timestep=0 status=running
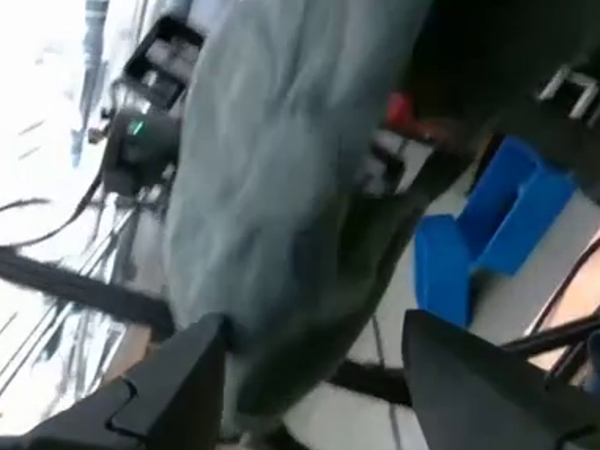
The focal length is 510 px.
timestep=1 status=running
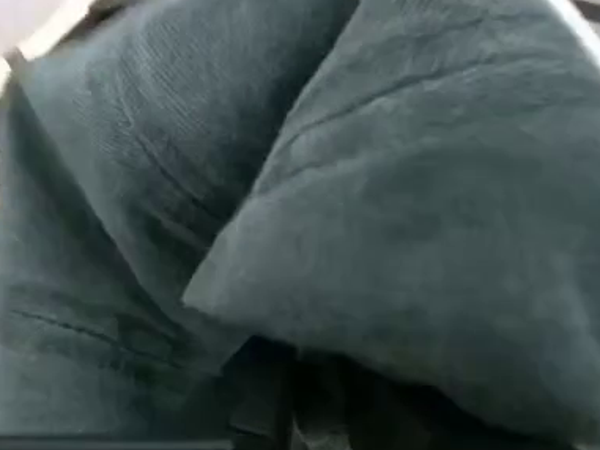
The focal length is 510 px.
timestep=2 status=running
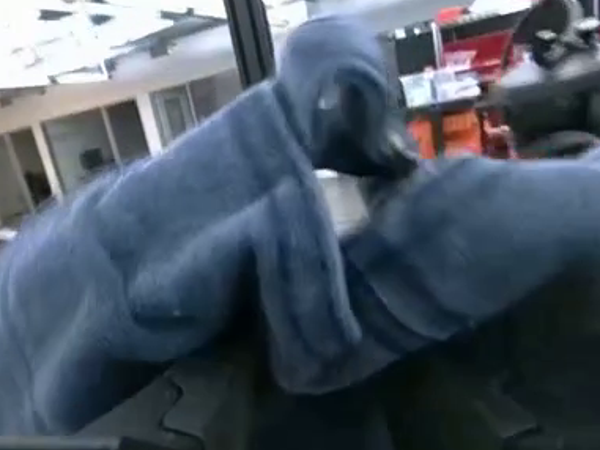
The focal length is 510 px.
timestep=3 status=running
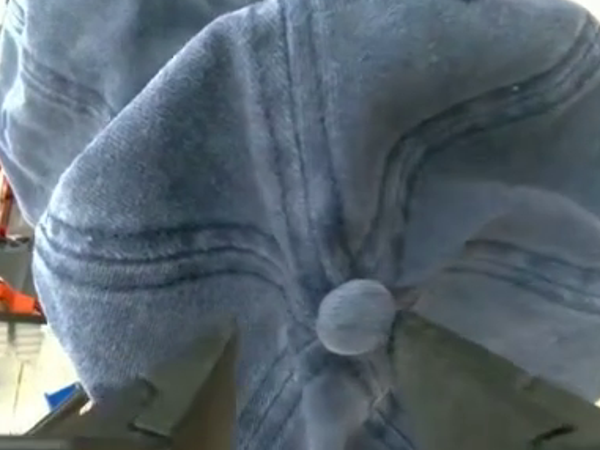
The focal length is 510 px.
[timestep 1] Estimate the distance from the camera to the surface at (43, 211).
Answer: 0.102 m
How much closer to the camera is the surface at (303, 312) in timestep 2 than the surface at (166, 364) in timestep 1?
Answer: 0.021 m
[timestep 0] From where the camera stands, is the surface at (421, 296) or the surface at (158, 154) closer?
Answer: the surface at (158, 154)
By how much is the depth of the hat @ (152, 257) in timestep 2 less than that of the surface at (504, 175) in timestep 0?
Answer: 2.420 m
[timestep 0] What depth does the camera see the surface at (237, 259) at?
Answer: 0.108 m
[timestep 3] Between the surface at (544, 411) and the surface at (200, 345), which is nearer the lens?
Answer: the surface at (544, 411)
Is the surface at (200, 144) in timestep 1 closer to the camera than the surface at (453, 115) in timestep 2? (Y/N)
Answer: Y
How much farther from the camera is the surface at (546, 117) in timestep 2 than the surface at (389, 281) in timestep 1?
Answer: 0.246 m
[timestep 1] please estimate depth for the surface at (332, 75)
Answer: 0.081 m
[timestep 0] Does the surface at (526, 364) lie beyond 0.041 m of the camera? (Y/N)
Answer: Y
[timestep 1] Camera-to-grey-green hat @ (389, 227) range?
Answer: 0.072 m
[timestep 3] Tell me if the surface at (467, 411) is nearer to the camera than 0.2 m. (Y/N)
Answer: Y
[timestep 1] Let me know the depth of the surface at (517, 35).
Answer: 0.075 m
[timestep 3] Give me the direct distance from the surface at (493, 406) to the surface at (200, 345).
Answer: 0.046 m
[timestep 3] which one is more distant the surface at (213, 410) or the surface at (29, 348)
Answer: the surface at (29, 348)
